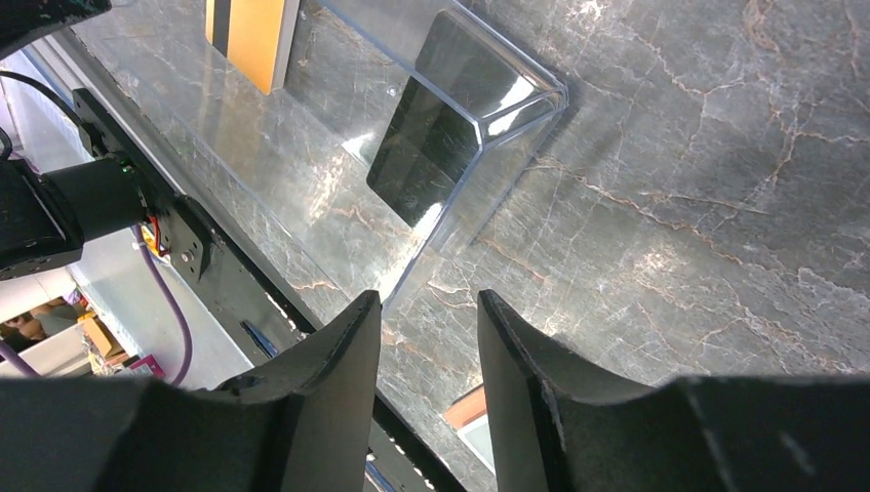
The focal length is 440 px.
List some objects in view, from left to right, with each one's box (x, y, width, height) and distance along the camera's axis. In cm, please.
clear plastic box: [321, 0, 246, 258]; 17.7 cm
black smartphone: [366, 10, 151, 217]; 19.7 cm

